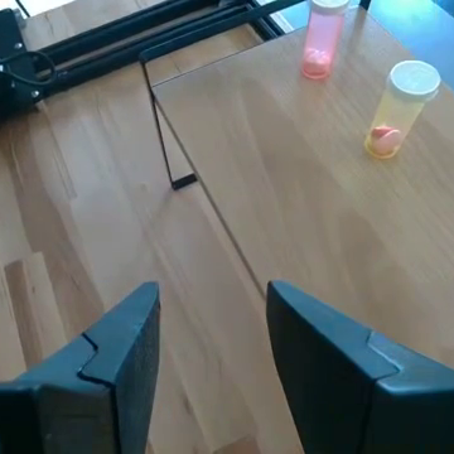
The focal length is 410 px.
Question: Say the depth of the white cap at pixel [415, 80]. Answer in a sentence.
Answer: In camera coordinates, the white cap at pixel [415, 80] has a depth of 9.0 inches.

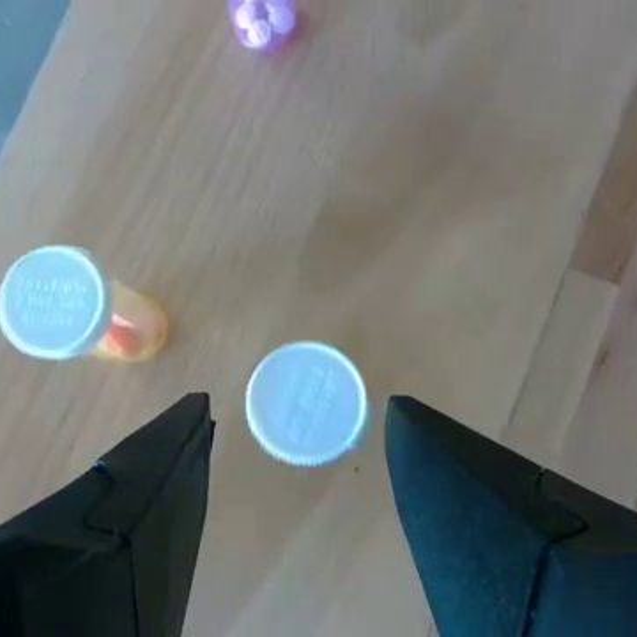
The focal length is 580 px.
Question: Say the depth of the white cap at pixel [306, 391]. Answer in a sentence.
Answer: In camera coordinates, the white cap at pixel [306, 391] has a depth of 4.9 inches.

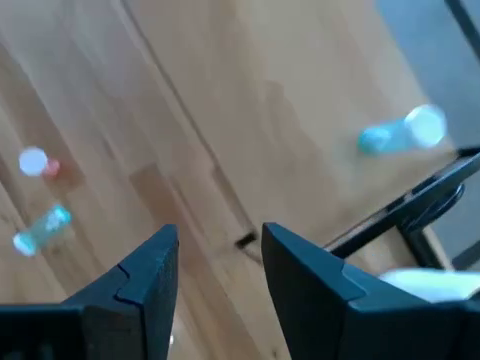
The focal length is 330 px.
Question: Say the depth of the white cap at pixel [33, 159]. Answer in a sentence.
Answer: In camera coordinates, the white cap at pixel [33, 159] has a depth of 12.8 inches.

